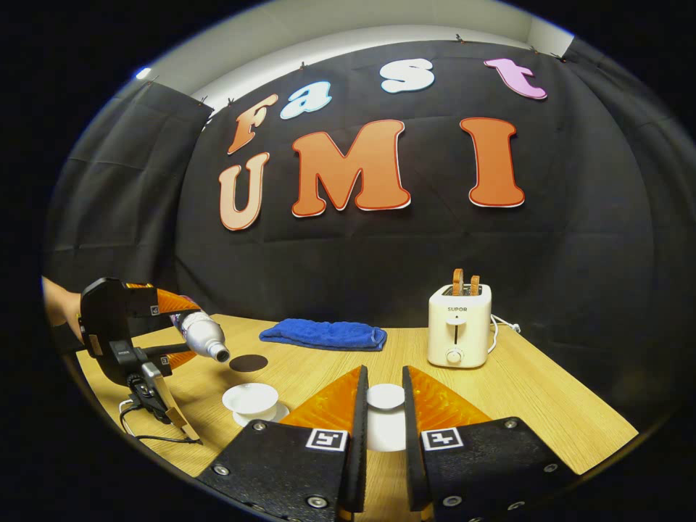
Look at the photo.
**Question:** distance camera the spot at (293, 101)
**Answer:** 70.3 cm

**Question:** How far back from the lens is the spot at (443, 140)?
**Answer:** 48.5 cm

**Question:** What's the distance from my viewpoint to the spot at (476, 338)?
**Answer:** 33.3 cm

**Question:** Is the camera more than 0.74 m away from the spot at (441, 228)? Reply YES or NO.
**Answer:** NO

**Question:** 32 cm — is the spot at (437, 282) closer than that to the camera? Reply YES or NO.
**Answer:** NO

